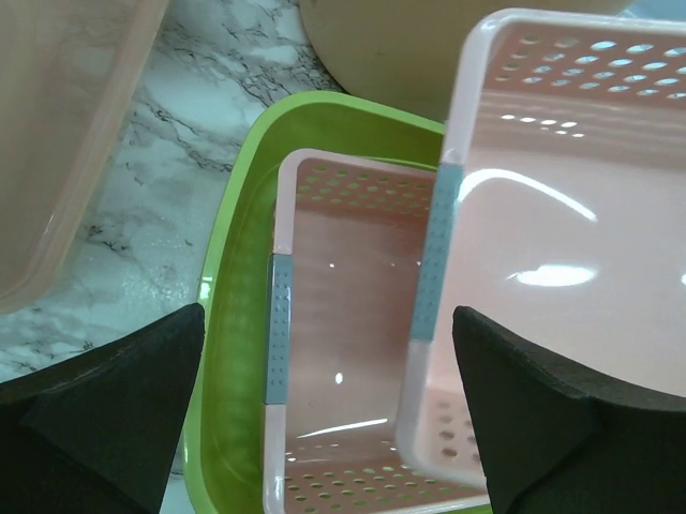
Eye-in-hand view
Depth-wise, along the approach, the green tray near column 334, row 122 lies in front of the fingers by 17.2 centimeters.
